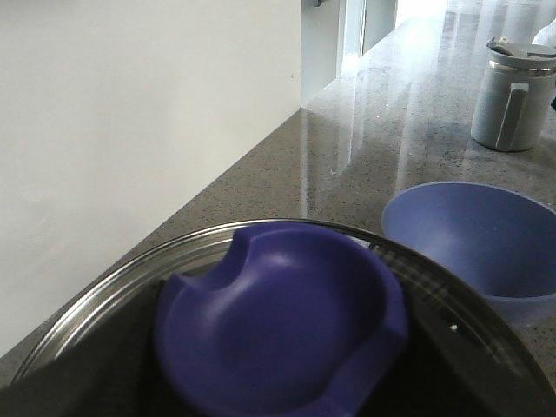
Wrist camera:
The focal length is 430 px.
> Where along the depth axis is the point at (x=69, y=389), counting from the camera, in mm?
70mm.
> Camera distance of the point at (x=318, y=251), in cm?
11.7cm.
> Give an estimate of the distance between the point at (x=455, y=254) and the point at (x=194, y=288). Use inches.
13.8in.
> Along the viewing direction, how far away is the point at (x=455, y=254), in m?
0.403m.
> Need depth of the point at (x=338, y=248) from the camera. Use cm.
11.6cm.
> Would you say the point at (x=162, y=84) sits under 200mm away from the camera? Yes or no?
No.
